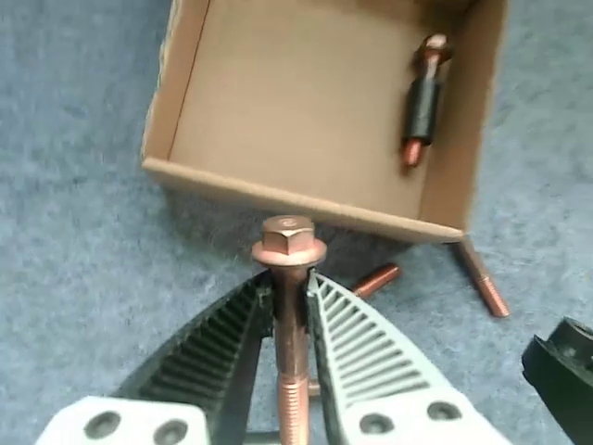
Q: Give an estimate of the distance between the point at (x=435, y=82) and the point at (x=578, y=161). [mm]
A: around 116 millimetres
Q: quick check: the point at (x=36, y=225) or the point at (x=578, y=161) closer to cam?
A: the point at (x=36, y=225)
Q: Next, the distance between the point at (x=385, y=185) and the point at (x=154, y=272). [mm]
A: around 139 millimetres
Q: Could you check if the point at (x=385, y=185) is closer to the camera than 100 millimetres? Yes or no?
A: no
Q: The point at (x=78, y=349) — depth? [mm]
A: around 212 millimetres
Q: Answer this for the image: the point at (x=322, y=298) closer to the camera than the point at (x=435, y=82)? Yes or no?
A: yes
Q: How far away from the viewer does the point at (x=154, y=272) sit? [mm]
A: around 222 millimetres
